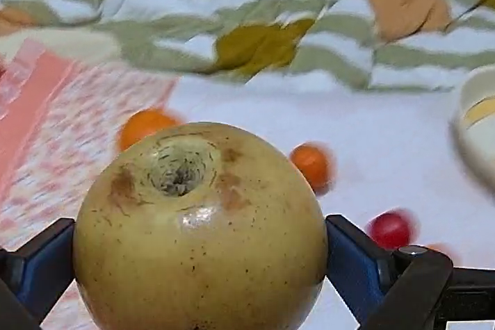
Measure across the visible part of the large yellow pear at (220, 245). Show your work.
Actual span: about 6.3 cm
Edges: (74, 245), (326, 245)
Span in the image = 326 - 74 = 252 px
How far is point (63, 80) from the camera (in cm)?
52.3
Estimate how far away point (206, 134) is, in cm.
13.5
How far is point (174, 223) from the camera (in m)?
0.115
